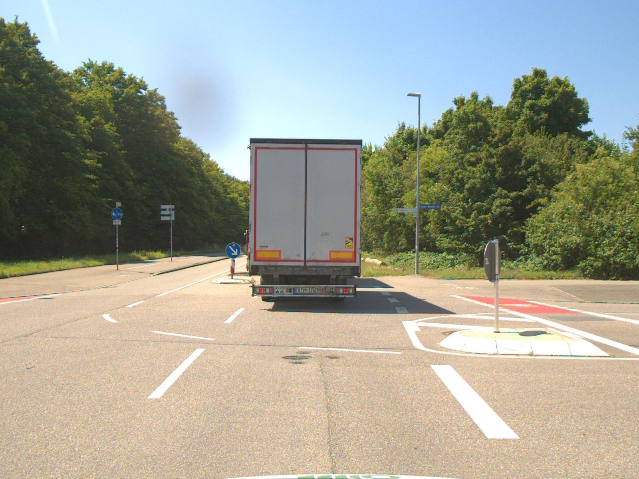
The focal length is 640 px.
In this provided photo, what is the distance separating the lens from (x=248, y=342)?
9.92m

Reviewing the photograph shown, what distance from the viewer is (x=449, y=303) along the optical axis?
1673cm

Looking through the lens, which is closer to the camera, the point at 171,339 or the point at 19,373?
the point at 19,373

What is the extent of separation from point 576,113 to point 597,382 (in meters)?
37.1

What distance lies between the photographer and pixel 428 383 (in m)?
7.03

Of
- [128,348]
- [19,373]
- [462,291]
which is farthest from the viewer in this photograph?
[462,291]

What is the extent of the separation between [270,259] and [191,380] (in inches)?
280

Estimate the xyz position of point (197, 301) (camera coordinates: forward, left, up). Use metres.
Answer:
(16.97, 3.23, -1.56)

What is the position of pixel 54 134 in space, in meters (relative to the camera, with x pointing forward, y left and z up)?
(43.47, 17.93, 6.79)

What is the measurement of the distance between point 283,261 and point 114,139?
53533mm

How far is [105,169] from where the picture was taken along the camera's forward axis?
195ft

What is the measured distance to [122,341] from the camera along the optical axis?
9953 millimetres

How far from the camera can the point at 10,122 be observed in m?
40.6

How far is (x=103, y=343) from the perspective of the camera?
9666 mm

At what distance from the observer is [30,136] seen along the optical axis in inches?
1697

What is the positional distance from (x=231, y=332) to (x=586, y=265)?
1919 cm

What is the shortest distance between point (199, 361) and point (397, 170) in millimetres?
45715

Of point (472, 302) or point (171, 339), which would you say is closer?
point (171, 339)

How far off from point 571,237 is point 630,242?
217 centimetres

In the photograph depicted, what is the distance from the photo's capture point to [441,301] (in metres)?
17.4

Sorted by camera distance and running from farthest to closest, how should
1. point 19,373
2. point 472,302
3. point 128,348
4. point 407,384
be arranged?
point 472,302
point 128,348
point 19,373
point 407,384

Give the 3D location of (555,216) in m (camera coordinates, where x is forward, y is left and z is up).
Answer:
(28.39, -10.36, 0.94)

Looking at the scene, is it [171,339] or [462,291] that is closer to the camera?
[171,339]
